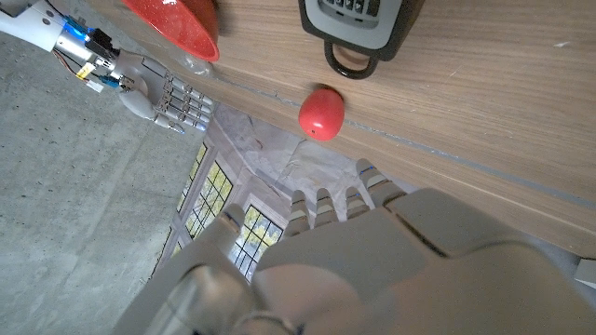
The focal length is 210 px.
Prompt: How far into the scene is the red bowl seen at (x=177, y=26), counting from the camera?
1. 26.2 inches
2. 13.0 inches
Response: 2.

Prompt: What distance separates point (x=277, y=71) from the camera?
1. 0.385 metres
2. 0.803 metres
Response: 1.

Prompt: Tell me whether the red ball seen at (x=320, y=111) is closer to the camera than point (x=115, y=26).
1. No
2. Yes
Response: 2.

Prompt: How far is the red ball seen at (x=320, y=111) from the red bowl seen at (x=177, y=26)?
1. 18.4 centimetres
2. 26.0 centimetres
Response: 2.

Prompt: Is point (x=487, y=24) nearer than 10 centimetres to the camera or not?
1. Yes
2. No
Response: 2.

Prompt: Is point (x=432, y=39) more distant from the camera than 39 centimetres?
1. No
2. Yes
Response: 1.

